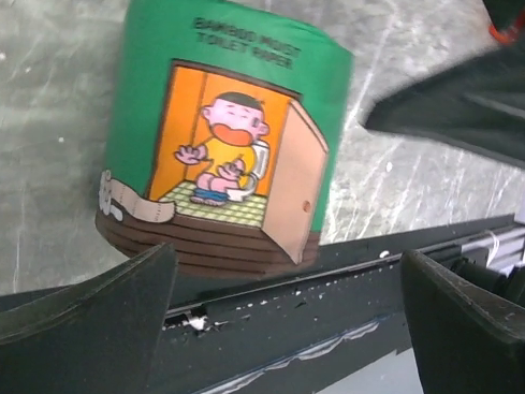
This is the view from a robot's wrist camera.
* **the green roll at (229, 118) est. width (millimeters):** 100
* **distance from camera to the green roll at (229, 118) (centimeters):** 16.3
